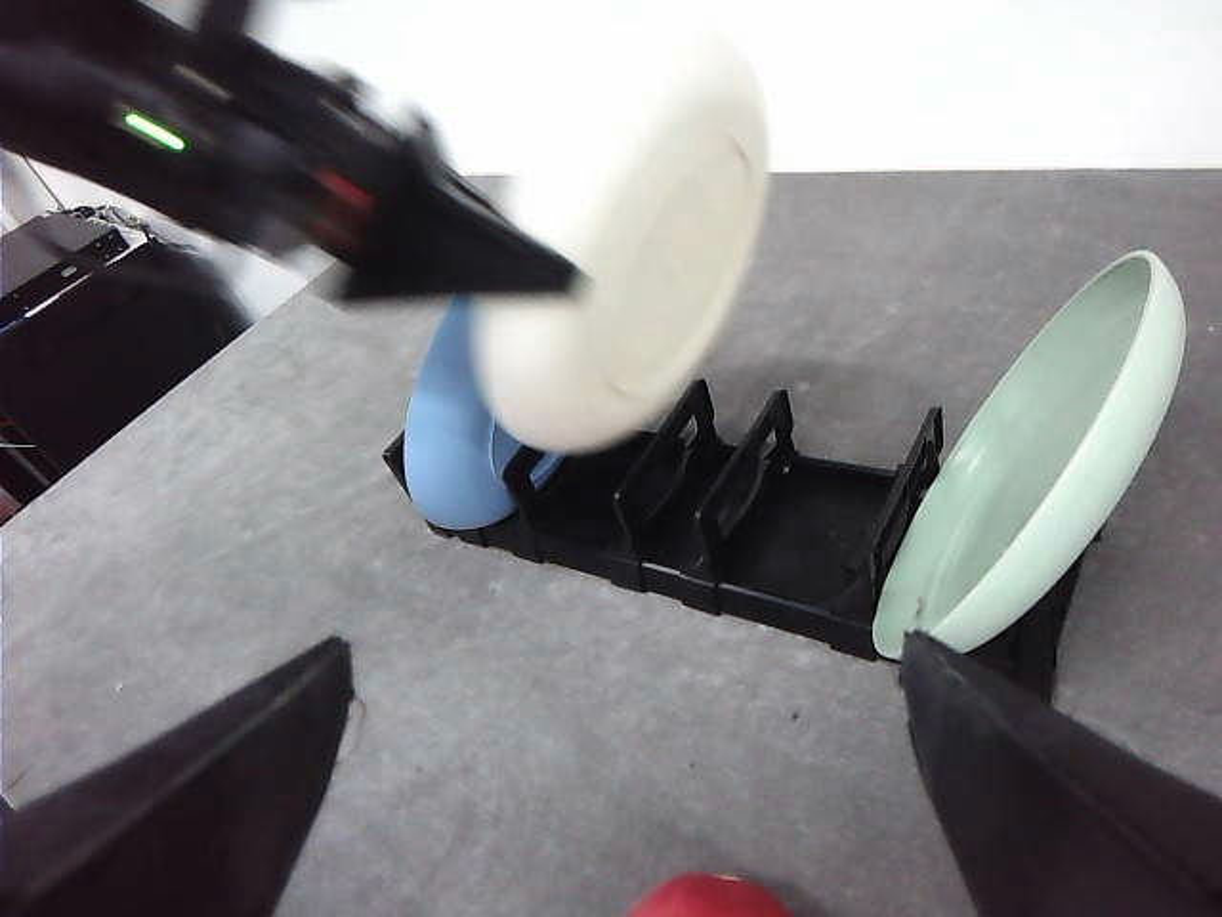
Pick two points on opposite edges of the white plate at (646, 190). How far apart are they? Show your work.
True size: about 17.4 cm
Opposite edges: (538, 448), (706, 36)
Size in pixels = sqrt((706 - 538)^2 + (448 - 36)^2) = 445 px
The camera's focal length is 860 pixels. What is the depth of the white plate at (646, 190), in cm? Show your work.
Depth = focal length * true size / size in pixels = 860 * 17.4 / 445 = 33.6 cm
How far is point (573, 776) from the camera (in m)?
0.44
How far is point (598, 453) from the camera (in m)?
0.60
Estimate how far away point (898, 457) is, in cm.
52.7
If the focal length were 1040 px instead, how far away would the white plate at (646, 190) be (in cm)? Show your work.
Depth = focal length * true size / size in pixels = 1040 * 17.4 / 445 = 40.7 cm
